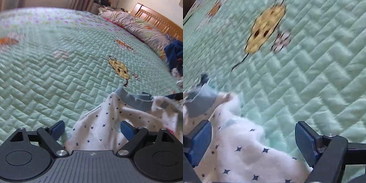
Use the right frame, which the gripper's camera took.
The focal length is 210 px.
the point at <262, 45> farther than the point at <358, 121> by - 14.6 cm.
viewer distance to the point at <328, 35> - 19.9 cm.
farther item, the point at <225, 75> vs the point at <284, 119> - The point at <225, 75>.
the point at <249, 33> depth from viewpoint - 33.1 cm.
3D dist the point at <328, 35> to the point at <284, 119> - 9.1 cm.
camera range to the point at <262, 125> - 19.9 cm.
